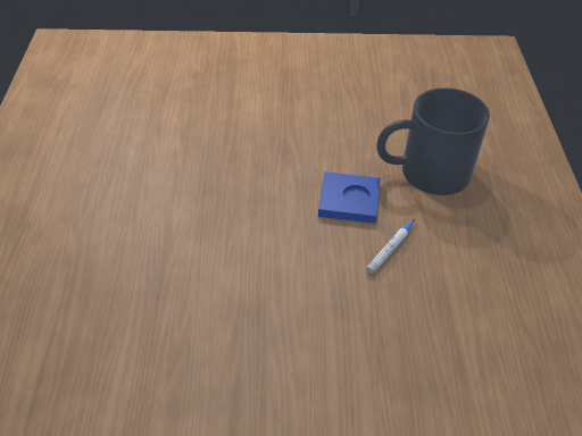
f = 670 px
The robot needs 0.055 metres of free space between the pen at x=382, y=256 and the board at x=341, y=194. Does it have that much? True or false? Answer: False
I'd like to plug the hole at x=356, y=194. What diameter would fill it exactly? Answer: 0.030 metres
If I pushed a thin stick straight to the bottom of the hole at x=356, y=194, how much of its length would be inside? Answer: 0.005 metres
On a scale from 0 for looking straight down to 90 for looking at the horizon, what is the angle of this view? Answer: 43°
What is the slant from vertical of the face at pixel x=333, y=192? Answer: 90°
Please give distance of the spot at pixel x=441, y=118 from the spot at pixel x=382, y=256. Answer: 0.197 metres
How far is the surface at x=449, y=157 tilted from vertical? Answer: 0°
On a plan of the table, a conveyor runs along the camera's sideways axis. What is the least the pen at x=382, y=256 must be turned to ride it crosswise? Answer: 36°
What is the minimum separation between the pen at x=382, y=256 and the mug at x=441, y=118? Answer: 0.050 metres
